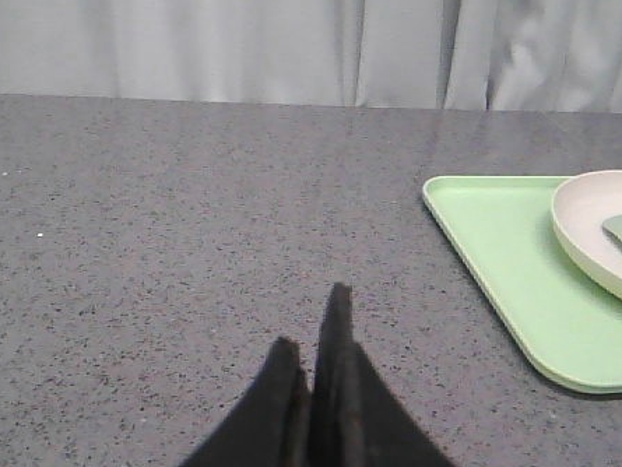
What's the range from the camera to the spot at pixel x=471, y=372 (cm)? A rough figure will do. roughly 41 centimetres
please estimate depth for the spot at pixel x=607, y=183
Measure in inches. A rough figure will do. roughly 24 inches
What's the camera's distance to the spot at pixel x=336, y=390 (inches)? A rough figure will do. roughly 4 inches
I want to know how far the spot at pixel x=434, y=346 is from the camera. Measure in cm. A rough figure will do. roughly 43 centimetres
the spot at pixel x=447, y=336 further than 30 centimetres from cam yes
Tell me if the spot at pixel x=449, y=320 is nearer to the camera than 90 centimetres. yes
